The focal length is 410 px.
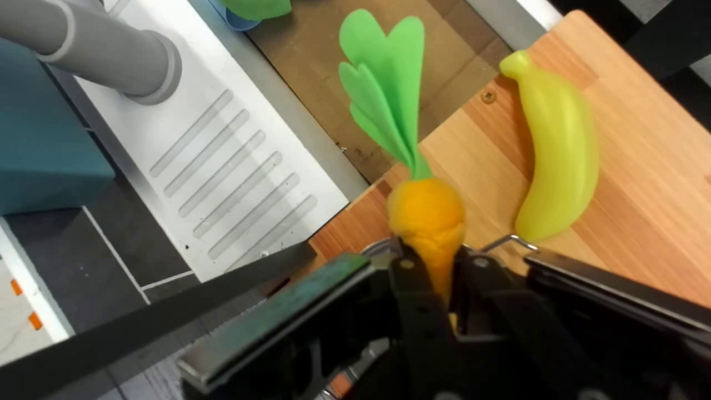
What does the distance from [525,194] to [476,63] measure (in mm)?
137

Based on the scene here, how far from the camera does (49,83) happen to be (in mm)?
250

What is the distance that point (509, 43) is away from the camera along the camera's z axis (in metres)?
0.301

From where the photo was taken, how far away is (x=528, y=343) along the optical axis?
0.268 feet

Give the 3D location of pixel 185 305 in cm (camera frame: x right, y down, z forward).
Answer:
(-6.2, 3.9, 15.0)

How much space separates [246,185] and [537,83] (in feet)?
0.614

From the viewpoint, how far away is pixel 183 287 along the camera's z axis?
0.861 feet

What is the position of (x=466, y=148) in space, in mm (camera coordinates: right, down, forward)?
(66, -30, 238)

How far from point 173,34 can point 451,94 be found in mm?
212

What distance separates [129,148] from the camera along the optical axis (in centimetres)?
30.0

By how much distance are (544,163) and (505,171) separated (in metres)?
0.028

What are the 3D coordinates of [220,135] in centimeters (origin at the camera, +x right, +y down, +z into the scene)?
(-9.2, -4.4, 28.0)

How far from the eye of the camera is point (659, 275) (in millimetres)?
214

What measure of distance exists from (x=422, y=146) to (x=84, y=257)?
200 millimetres

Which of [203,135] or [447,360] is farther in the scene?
[203,135]

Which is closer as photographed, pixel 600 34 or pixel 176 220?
pixel 600 34

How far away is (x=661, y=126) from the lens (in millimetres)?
213

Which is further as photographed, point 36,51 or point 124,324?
point 36,51

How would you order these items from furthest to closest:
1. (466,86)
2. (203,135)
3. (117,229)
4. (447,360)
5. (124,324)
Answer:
(466,86) > (203,135) > (117,229) > (124,324) > (447,360)

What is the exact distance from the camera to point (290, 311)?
10.0 cm

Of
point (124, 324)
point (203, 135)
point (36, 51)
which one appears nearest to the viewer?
point (124, 324)

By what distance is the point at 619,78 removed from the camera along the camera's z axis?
218mm

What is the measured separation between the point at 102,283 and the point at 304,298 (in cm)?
16.8
